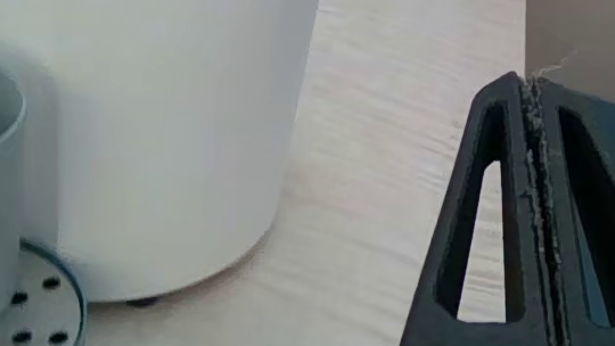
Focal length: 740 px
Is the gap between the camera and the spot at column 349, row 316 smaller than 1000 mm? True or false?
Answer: True
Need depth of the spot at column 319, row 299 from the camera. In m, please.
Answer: 0.473 m
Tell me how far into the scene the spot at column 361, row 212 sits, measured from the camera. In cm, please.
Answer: 54.3 cm
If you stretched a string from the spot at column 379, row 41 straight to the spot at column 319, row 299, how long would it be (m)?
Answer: 0.362 m
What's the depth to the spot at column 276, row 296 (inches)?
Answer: 18.5 in
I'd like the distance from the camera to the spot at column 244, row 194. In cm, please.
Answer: 42.7 cm
